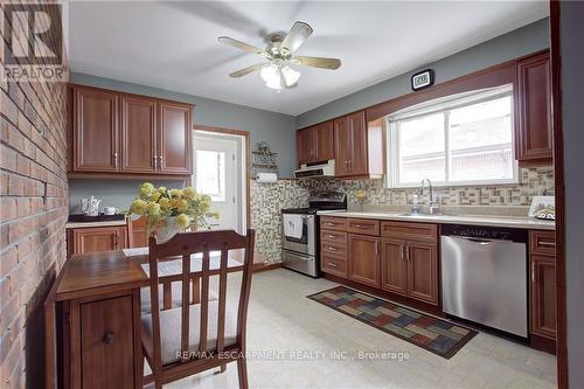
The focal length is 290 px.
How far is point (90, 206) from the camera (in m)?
3.10
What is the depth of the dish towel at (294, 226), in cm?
427.3
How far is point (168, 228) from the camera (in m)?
1.67
